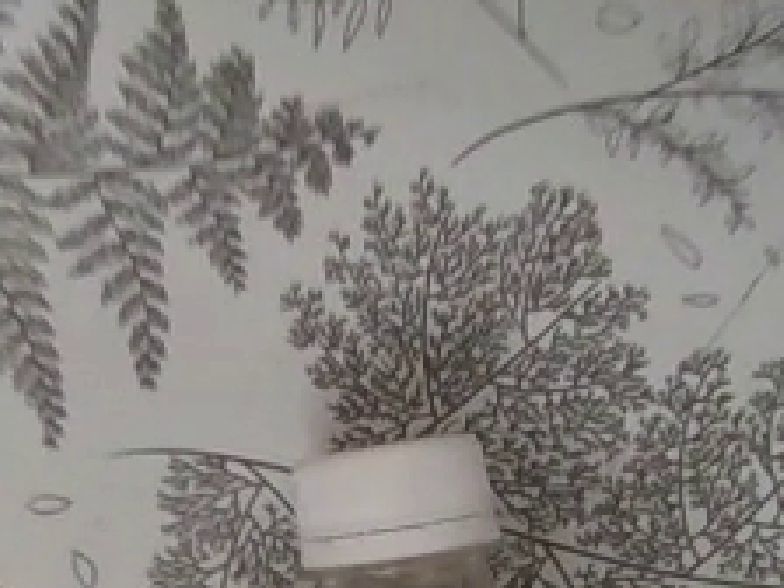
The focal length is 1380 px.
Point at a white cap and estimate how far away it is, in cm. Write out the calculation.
Location: (390, 502)
Opposite edges: (299, 517), (489, 486)
Size in the image = sqrt((489 - 299)^2 + (517 - 486)^2) = 193 px
Actual size: about 2.8 cm
Distance = focal length * actual size / size in the image = 1380 * 2.8 / 193 = 20.0 cm
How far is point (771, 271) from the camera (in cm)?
23.3
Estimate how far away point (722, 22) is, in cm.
22.5
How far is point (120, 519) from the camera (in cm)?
22.4
